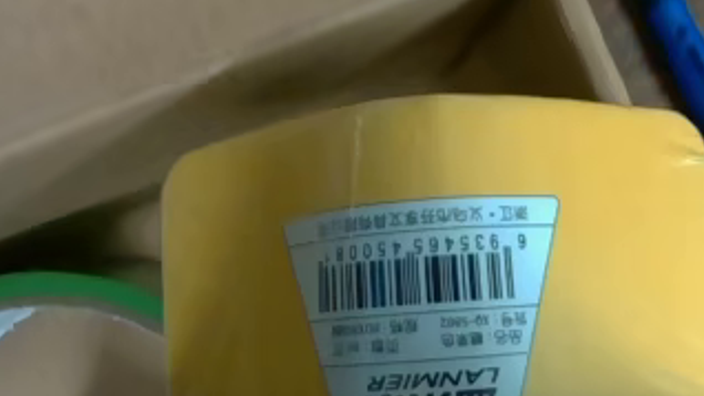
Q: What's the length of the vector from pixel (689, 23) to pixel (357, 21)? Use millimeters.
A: They're about 138 millimeters apart.
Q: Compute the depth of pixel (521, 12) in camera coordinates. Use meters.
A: The depth is 0.112 meters.
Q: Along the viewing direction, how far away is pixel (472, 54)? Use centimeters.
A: It's roughly 14.3 centimeters from the lens.
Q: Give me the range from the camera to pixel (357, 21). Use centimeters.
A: The depth is 9.8 centimeters.
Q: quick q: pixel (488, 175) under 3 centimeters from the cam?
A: no
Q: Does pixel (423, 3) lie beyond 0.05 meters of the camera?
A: yes
